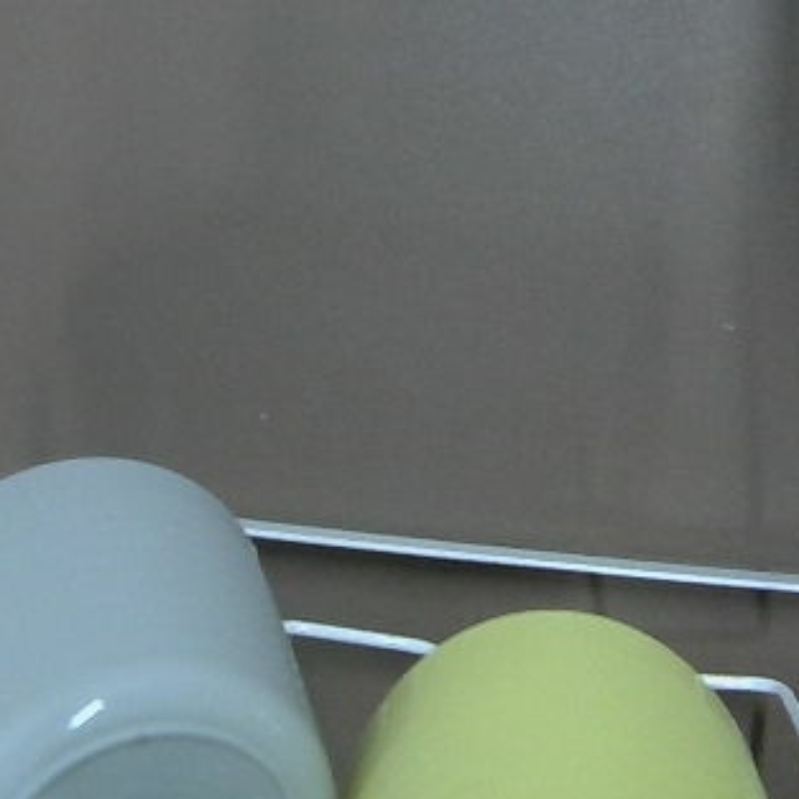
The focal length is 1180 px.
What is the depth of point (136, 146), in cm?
33.2
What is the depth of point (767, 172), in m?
0.32
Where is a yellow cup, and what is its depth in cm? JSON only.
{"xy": [552, 759], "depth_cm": 15.6}
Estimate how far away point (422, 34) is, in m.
0.33
